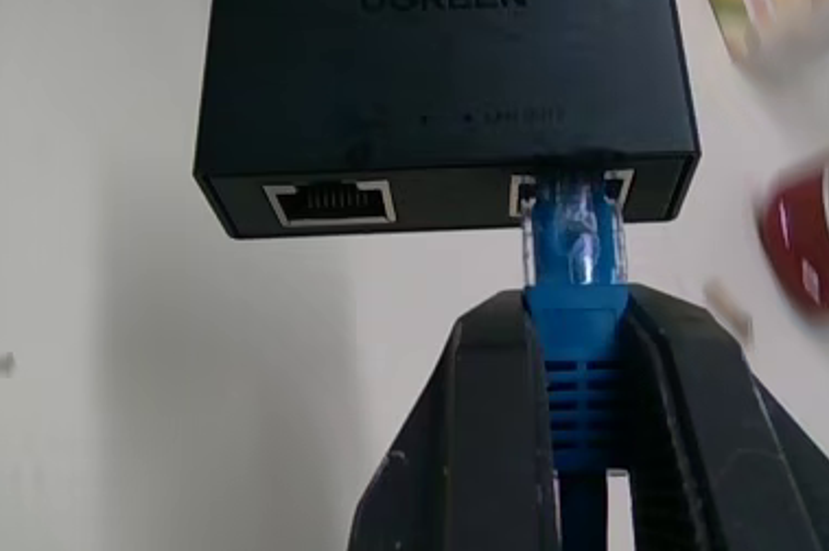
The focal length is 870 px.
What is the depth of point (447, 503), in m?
0.063
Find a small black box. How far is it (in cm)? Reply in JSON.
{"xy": [440, 31], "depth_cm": 10.6}
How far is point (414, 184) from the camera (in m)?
0.104
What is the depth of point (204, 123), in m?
0.103
